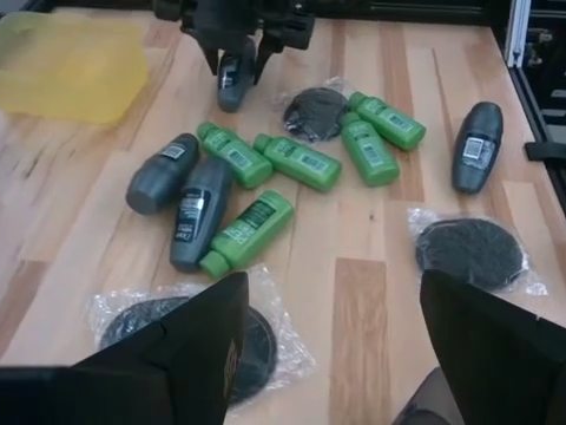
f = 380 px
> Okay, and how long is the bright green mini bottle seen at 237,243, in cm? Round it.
10 centimeters
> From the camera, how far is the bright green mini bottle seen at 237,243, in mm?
340 millimeters
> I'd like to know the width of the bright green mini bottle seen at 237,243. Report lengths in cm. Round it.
4 centimeters
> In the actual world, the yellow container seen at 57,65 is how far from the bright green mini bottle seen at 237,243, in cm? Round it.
39 centimeters
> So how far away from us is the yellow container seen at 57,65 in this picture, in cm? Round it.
51 centimeters
